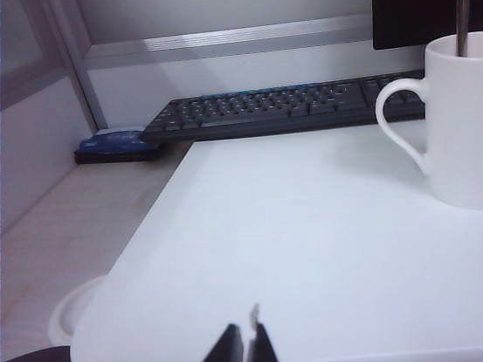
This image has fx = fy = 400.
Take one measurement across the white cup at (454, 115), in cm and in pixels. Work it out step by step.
True span ≈ 13.5 cm
Edges: (434, 193), (477, 32)
Span in the image = √((477 - 434)² + (193 - 32)²) = 167 px
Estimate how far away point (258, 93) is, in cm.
57.8
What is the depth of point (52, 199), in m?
0.537
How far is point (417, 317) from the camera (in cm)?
24.0
